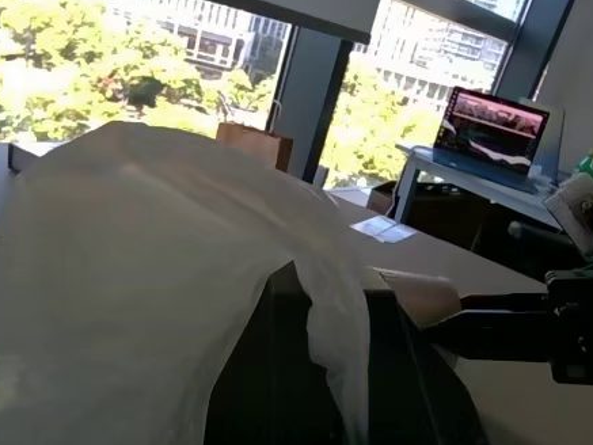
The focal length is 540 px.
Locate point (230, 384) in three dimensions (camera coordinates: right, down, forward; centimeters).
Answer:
(-0.8, 1.9, 6.3)

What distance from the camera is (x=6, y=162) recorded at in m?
0.621

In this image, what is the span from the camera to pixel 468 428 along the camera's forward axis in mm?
60

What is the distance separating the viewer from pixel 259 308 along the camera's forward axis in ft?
0.245

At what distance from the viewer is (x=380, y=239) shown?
0.774 meters

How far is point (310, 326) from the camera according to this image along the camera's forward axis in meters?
0.069

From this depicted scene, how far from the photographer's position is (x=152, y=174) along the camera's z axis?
0.124 meters

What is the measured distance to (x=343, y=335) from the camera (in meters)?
0.066

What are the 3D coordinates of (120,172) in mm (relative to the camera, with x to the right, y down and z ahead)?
(-42, -12, 125)

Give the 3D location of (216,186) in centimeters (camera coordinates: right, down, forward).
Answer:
(-1.8, -0.8, 11.8)

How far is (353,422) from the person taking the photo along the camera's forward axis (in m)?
0.061

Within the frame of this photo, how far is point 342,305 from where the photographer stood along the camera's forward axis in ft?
0.228
